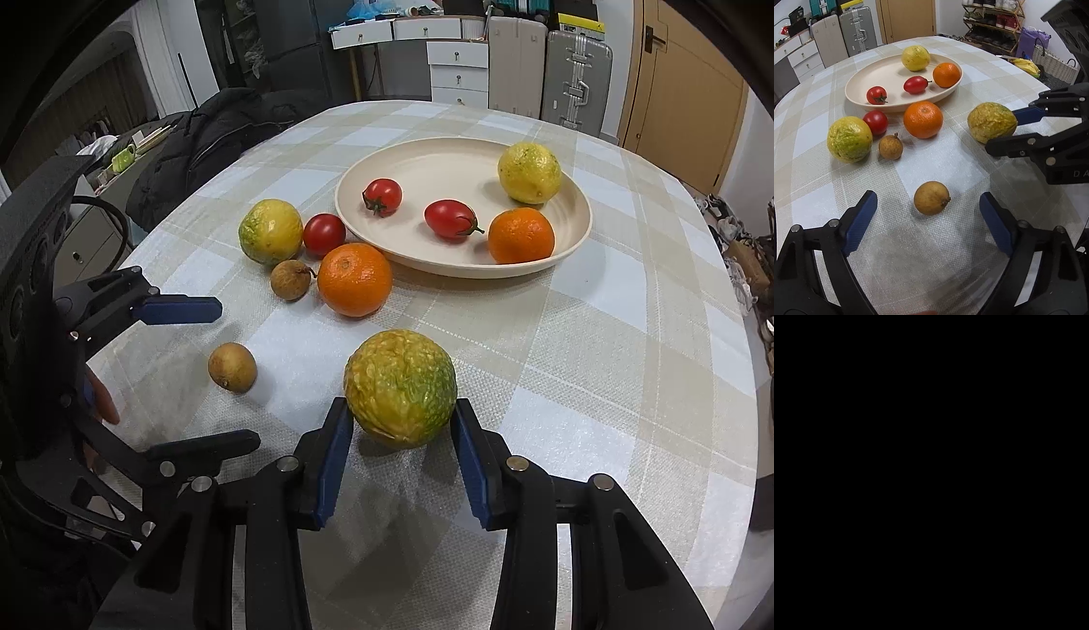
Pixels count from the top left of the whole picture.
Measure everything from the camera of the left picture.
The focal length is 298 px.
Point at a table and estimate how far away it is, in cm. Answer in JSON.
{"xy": [605, 387], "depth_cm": 13.5}
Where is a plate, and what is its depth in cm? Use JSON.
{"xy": [368, 160], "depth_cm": 24.0}
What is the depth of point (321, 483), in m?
0.07
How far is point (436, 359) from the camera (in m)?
0.11
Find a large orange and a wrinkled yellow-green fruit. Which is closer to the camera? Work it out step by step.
Large orange: pixel (354, 280), depth ≈ 15.0 cm
Wrinkled yellow-green fruit: pixel (401, 386), depth ≈ 10.3 cm
Comparison: 10.3 < 15.0
Closer: wrinkled yellow-green fruit
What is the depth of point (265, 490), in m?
0.06
